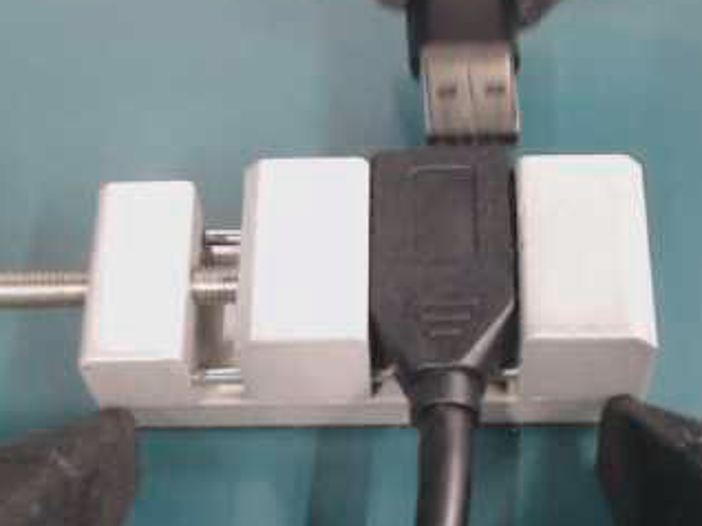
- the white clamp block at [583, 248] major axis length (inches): 1.1
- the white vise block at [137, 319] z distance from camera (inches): 6.4
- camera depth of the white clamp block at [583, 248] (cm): 15.7
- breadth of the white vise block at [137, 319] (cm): 1.2
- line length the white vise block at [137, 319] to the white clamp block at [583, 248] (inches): 2.0
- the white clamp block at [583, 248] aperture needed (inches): 0.6
